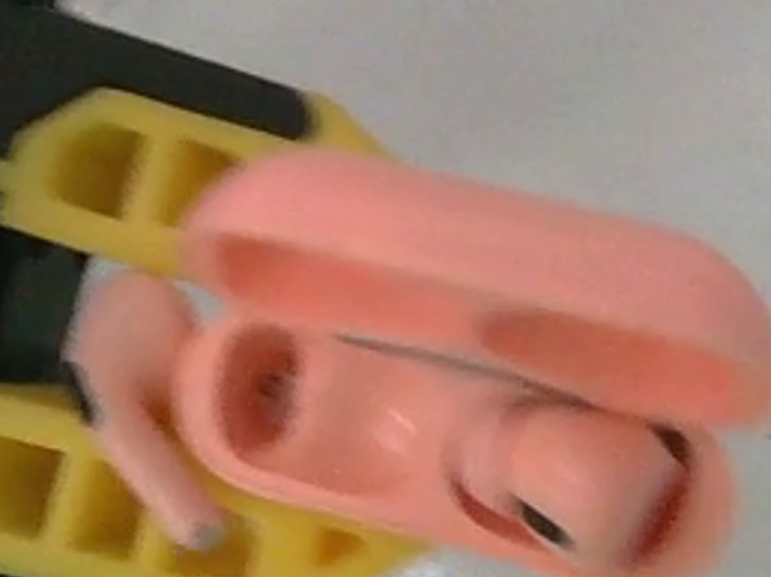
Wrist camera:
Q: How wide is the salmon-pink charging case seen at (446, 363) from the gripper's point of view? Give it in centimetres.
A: I'd put it at 5.1 cm.
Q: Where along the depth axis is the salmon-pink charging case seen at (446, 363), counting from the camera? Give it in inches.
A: It's about 4.9 in away.
